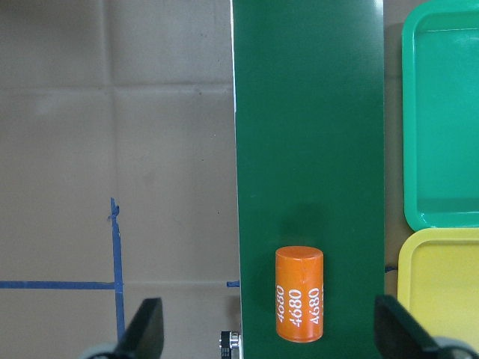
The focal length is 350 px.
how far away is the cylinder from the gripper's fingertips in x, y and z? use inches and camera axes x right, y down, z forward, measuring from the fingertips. (1.6, 2.0, 6.2)
